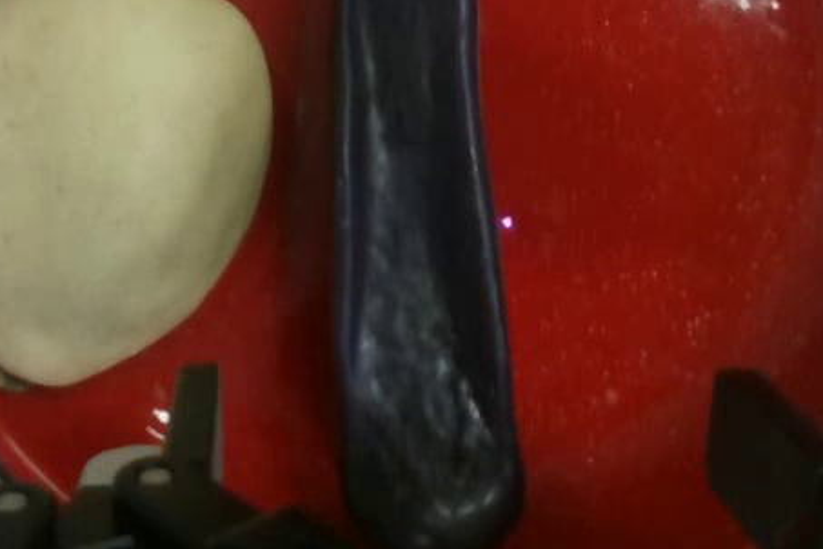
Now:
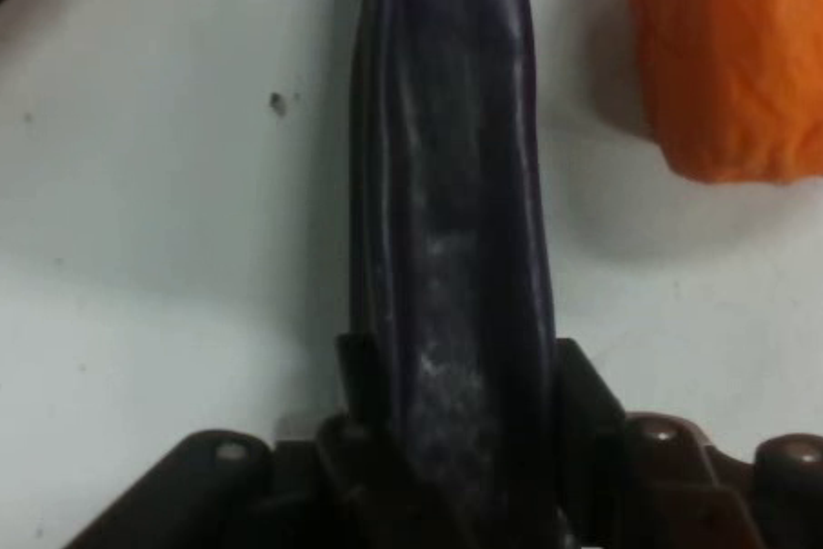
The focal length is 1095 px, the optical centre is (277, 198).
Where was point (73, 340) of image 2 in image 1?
out of view
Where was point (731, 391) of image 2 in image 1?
out of view
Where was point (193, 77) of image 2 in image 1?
out of view
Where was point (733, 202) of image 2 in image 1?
out of view
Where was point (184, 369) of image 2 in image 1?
out of view
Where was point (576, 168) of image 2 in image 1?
out of view
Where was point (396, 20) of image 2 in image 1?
moved
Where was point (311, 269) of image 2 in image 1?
out of view
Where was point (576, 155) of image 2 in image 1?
out of view
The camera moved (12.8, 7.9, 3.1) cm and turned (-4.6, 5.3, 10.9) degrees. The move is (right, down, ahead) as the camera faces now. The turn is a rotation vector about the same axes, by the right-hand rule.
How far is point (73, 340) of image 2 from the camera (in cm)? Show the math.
Same point in image 1: out of view, so can't triangulate
Depth by eye ≈ 22.4 cm
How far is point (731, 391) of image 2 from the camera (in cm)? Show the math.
Same point in image 1: out of view, so can't triangulate
Depth by eye ≈ 21.7 cm
